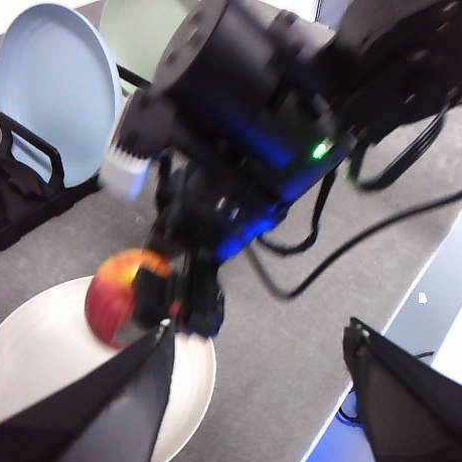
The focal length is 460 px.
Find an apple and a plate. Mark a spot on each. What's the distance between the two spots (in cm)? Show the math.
Apple: pixel (109, 304), depth ≈ 27.0 cm
Plate: pixel (44, 346), depth ≈ 42.3 cm
Gap across the image ≈ 12.5 cm
Depth gap = 42.3 - 27.0 = 15.3 cm
Distance = √(gap across the image² + depth gap²) = √(12.5² + 15.3²) = 19.8 cm
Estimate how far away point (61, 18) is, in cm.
49.5
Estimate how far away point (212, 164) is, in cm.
23.5
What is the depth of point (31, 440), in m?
0.065
